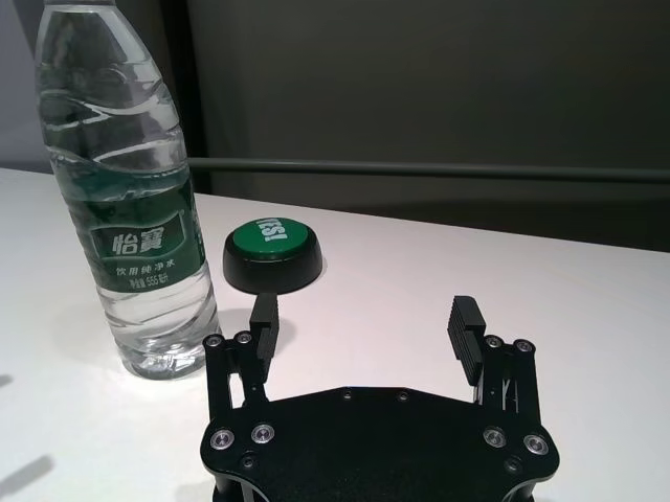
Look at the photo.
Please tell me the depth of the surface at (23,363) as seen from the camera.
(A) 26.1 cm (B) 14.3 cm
A
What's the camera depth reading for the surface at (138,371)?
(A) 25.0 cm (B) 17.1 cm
A
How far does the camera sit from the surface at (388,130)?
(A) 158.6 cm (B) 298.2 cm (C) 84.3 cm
C
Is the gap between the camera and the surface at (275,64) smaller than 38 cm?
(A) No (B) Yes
A
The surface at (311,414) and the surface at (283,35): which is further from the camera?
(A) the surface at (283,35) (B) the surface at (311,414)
A
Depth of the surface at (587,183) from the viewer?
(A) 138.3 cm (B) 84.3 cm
B
